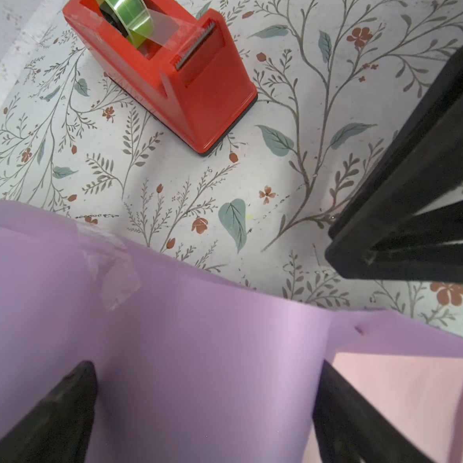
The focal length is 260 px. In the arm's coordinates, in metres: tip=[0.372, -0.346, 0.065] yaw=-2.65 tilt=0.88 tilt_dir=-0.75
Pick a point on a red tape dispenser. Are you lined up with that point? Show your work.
Red tape dispenser: at (169, 56)
Spot straight below the gripper: (248, 356)
Offset right in the image ~ -0.018 m
Offset up in the image ~ 0.142 m
Image right, in the arm's axes = (cos(yaw), sin(yaw)) = (cos(-2.65), sin(-2.65)) = (-0.882, -0.472)
Image up, in the arm's axes = (-sin(yaw), cos(yaw)) = (0.472, -0.882)
Move = offset right * image right + offset up * image up = -0.018 * (-0.882, -0.472) + 0.142 * (0.472, -0.882) = (0.083, -0.117) m
New position = tip + move = (0.372, -0.346) + (0.083, -0.117) = (0.455, -0.463) m
Length of the move = sqrt(0.083**2 + (-0.117)**2) = 0.143 m
Lined up (within 0.02 m)? 0.143 >= 0.02, so no
